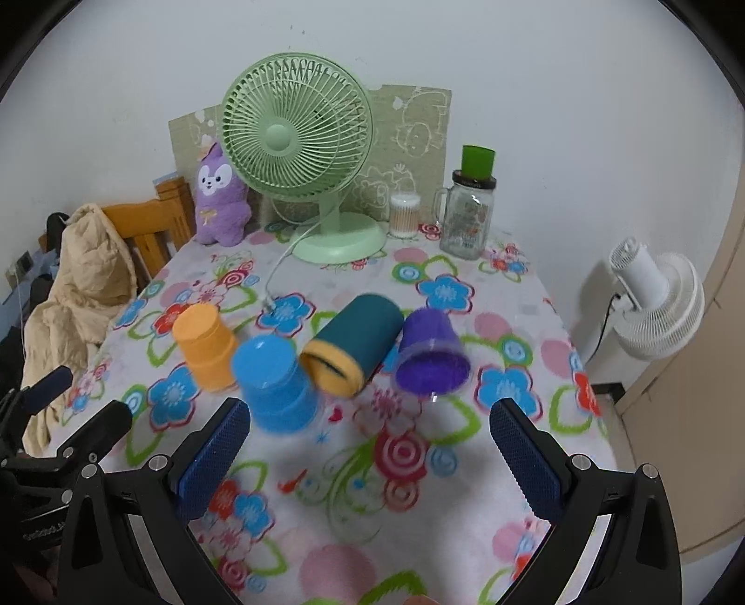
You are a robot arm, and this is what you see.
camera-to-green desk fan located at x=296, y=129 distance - 27.1 cm
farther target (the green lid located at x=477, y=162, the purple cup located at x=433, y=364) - The green lid
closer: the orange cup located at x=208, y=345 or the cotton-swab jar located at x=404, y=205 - The orange cup
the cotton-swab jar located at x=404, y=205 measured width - 5.1 cm
